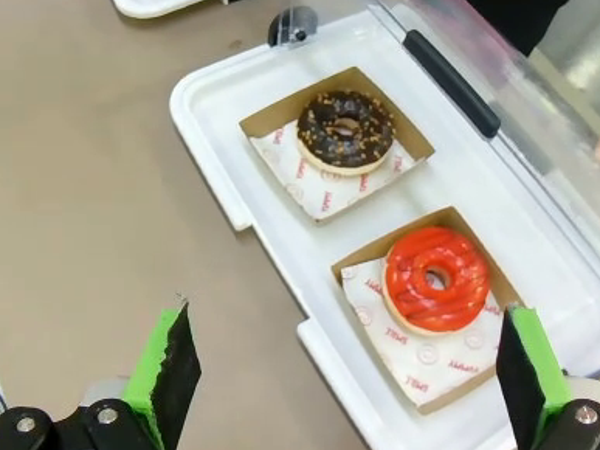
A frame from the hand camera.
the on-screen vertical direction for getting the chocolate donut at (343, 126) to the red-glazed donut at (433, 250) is down
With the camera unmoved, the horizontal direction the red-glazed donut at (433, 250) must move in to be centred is left.
